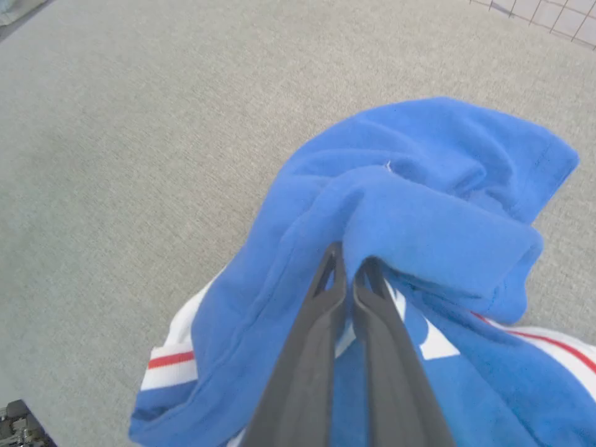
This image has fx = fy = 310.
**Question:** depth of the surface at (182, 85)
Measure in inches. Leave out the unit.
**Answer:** 10.3

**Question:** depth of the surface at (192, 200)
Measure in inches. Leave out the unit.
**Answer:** 8.5

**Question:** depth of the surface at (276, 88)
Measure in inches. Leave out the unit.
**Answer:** 9.4

